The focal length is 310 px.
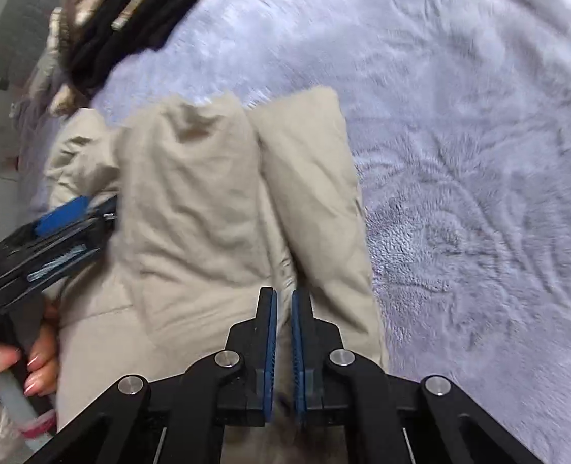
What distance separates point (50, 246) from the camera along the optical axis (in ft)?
0.428

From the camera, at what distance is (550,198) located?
118 mm

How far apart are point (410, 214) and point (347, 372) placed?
0.118 meters

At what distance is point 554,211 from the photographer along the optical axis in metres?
0.117

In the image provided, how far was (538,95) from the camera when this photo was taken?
119 millimetres

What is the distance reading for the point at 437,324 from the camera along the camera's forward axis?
0.505 feet

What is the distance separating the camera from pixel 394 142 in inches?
6.69

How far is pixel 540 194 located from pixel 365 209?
10.3cm

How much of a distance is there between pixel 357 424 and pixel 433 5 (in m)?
0.231

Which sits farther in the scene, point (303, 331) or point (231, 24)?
point (231, 24)

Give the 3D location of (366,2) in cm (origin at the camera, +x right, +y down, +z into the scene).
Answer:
(6.1, -17.1, 18.3)

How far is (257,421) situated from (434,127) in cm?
17.6

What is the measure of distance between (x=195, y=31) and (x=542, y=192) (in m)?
0.400

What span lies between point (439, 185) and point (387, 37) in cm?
10.6

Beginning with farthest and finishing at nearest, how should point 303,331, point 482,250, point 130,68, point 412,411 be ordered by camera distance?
1. point 130,68
2. point 482,250
3. point 303,331
4. point 412,411

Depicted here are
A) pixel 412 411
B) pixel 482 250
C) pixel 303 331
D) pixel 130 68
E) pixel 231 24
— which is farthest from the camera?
pixel 130 68

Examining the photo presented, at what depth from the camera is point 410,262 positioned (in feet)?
0.548

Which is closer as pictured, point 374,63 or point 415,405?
point 415,405

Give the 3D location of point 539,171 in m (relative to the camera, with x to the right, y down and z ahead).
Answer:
(0.134, -0.030, 0.123)

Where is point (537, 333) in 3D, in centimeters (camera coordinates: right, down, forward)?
(12.7, 5.3, 11.4)

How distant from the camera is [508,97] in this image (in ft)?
0.433

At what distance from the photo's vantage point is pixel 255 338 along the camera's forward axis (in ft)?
0.298

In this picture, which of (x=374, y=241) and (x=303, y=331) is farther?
(x=374, y=241)
